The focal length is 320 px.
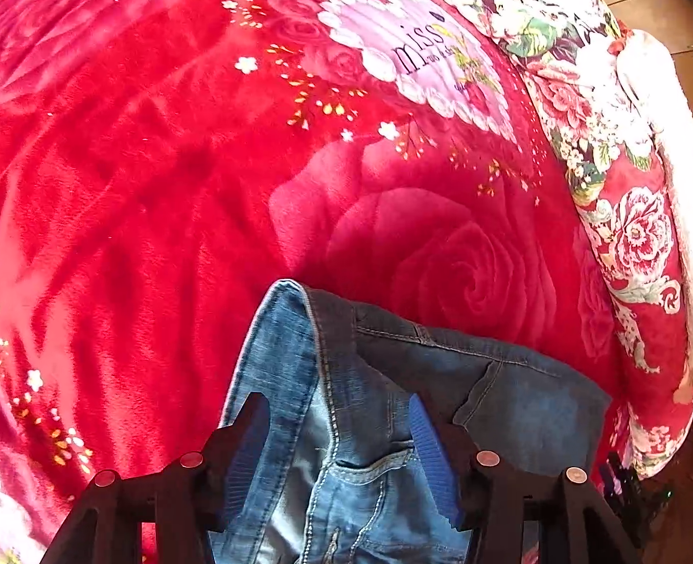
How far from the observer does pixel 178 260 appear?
12.5 cm

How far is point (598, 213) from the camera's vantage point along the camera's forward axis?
0.992 feet

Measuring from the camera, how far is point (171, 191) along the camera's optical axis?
126mm

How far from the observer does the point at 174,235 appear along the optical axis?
0.411ft

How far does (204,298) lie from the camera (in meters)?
0.13

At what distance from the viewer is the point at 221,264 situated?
0.13m

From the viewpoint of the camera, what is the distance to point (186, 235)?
12.8cm

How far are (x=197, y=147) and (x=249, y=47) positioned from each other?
77 mm

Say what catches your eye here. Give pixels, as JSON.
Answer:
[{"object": "rolled floral quilt", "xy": [630, 222]}, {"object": "red floral blanket", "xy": [140, 197]}]

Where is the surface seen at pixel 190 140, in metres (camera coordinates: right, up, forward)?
(-0.075, 0.071, 0.130)

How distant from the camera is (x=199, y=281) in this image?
0.13 meters

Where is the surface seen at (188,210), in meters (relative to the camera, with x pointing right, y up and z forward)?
(-0.072, 0.034, 0.129)
